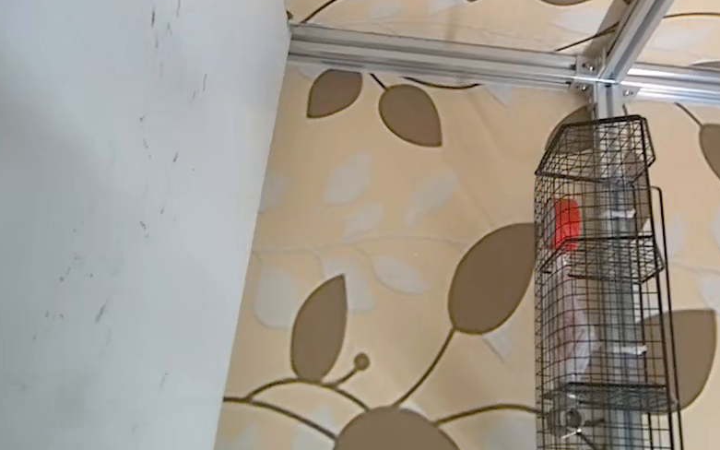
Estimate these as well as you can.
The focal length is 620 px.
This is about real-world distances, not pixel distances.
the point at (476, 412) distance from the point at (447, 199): 23 centimetres
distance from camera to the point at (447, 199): 73 centimetres
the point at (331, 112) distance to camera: 77 centimetres
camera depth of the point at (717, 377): 65 centimetres
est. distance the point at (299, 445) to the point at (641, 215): 45 centimetres
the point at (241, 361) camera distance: 69 centimetres
